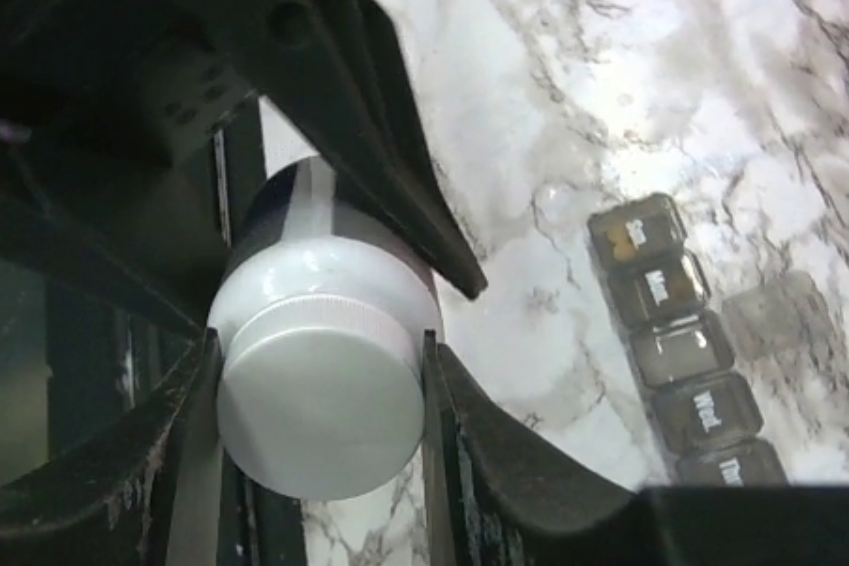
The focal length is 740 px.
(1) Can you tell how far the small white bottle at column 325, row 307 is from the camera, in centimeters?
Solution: The camera is 13.2 centimeters from the small white bottle at column 325, row 307.
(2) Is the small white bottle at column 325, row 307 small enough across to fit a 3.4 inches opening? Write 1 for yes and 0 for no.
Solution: 1
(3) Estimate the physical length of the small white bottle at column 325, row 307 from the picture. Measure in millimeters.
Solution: It's 61 millimeters long.
